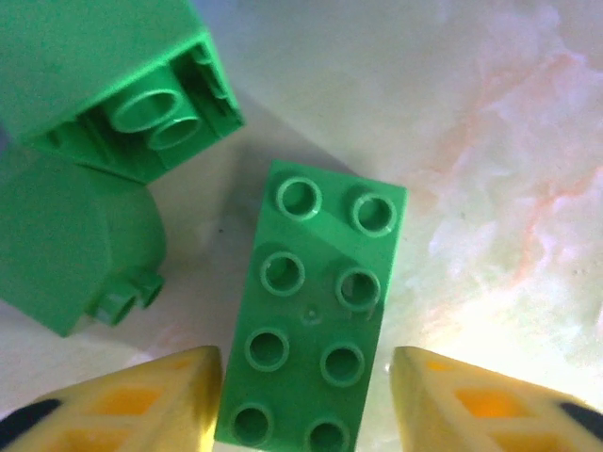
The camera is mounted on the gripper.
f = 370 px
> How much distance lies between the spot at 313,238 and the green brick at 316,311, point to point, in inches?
0.6 in
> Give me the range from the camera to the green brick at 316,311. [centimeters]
7.8 cm
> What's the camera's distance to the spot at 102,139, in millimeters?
74 mm
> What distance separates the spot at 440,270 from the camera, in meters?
0.101 m
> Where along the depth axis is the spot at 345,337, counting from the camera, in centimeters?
7.8 cm
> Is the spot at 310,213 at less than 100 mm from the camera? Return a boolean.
true
